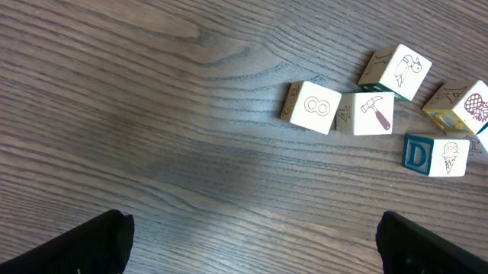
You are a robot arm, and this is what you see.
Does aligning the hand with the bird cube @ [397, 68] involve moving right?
yes
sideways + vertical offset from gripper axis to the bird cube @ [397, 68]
0.107 m to the right, 0.040 m up
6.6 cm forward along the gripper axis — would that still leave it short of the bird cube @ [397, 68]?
yes
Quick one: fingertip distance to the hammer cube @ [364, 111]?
0.126 m
